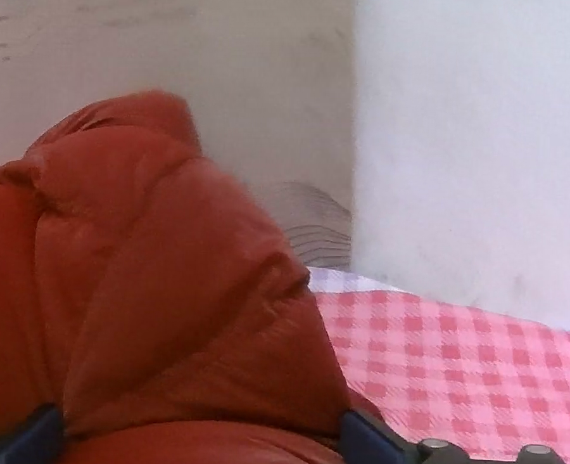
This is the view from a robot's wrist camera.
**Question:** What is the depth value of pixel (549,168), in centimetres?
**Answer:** 26.7

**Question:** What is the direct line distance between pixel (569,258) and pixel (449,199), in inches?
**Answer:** 3.6

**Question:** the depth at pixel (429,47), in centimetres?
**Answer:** 27.8

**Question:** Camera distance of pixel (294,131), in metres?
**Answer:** 0.334

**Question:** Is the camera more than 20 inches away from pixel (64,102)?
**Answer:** no

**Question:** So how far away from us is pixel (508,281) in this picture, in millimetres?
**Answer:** 298

